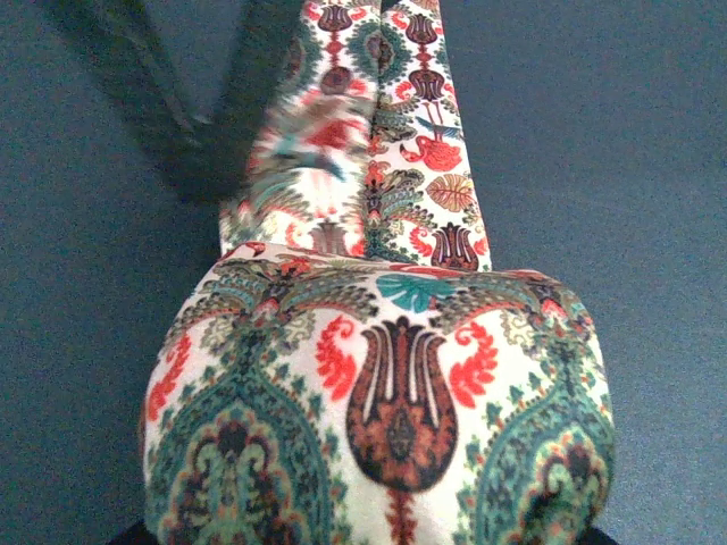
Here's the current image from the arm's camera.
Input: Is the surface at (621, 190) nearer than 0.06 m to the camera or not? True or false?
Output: False
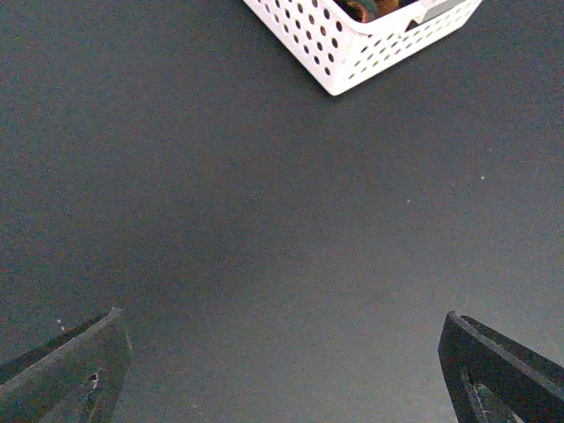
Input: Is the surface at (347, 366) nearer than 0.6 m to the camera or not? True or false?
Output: True
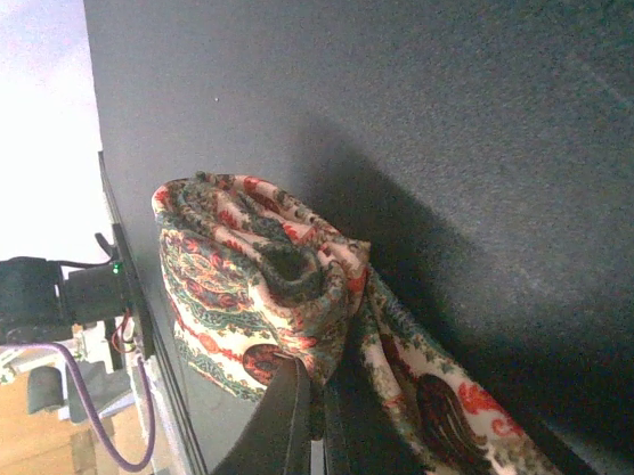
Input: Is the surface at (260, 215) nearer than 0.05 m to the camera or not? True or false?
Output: False
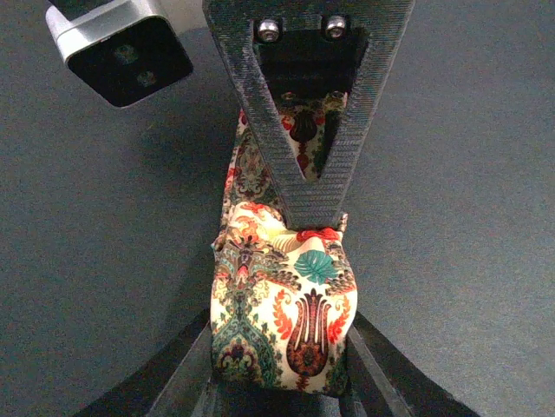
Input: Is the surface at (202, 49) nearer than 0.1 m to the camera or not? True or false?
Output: False
